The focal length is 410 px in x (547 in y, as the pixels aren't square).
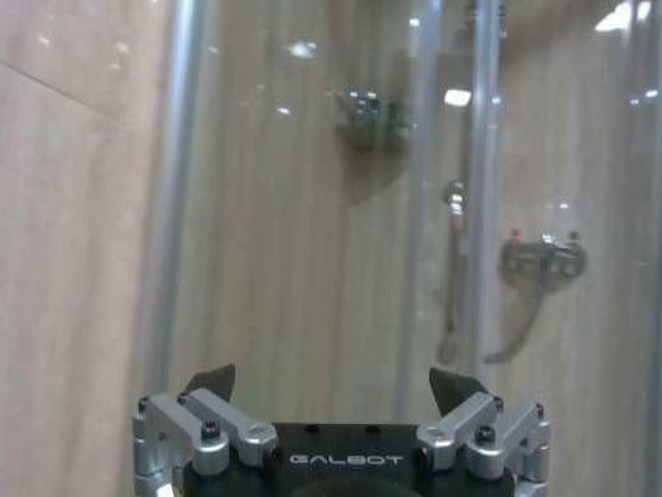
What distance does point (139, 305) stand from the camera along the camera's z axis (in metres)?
0.59

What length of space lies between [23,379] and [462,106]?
3.736ft

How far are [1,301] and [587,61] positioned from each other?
132.2 centimetres

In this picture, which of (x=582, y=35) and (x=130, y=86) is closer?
(x=130, y=86)

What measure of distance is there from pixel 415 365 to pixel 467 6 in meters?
0.79

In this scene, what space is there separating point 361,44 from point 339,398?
0.82m

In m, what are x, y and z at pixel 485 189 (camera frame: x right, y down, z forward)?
(0.435, -0.126, 1.166)

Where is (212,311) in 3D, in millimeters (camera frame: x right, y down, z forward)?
(-180, 71, 616)

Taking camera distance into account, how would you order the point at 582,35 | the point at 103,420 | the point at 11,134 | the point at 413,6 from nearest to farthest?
the point at 11,134 < the point at 103,420 < the point at 582,35 < the point at 413,6

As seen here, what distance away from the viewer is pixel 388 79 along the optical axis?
129.7cm

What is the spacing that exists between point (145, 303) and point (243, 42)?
336mm

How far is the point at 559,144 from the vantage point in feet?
3.68

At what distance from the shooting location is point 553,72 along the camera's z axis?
114.2 cm

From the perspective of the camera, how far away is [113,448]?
564 mm

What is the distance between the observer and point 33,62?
441 mm

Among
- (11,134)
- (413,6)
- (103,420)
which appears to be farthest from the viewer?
(413,6)

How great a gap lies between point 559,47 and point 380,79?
497mm

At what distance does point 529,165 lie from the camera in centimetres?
114.2

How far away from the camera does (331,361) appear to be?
116.9 cm

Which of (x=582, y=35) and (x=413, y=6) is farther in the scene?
(x=413, y=6)

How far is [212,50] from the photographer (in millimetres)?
628

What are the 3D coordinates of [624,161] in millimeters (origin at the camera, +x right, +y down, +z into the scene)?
(749, -167, 1066)
